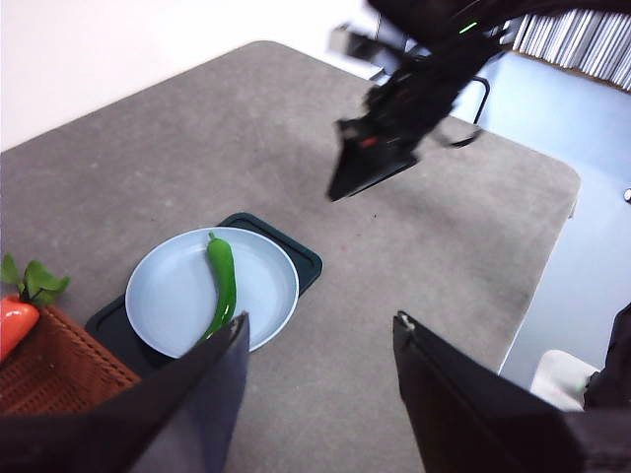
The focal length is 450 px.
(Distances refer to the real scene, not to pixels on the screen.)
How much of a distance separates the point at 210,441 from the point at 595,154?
2770 mm

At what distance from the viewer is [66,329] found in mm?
444

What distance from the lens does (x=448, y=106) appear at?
386 millimetres

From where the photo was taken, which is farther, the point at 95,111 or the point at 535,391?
the point at 95,111

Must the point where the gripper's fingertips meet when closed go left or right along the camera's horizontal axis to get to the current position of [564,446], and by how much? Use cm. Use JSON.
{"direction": "right", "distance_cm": 3.0}

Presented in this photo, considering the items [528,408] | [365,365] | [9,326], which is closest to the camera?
[528,408]

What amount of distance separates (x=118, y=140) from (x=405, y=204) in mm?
493

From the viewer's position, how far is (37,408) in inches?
17.25

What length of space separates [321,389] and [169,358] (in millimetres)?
172

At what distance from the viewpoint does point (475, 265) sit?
2.138ft

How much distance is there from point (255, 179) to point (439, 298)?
1.127 ft

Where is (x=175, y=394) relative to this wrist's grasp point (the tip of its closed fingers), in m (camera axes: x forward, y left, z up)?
(-0.048, 0.028, -0.003)

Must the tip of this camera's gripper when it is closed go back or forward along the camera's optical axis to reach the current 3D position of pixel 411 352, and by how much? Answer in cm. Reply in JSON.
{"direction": "back", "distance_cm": 2.3}

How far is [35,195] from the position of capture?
651mm

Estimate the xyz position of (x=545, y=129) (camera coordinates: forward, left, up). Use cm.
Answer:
(250.5, -123.9, 60.0)

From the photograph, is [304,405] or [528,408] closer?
[528,408]

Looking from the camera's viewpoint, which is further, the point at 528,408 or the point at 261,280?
the point at 261,280

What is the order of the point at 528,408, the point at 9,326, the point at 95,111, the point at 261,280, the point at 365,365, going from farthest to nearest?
the point at 95,111, the point at 261,280, the point at 365,365, the point at 9,326, the point at 528,408

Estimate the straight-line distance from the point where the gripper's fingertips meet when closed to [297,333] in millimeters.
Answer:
418

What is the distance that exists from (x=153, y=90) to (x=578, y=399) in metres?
0.867

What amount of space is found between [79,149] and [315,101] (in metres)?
0.443

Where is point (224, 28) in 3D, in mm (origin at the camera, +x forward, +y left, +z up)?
(985, 216, 458)

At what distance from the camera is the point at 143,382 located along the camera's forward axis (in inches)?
3.50

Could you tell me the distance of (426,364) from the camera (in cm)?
10.0

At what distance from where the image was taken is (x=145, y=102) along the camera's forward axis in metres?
0.845

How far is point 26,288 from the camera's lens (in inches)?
17.39

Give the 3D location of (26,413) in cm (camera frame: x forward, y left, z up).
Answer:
(43.4, 28.8, -17.1)
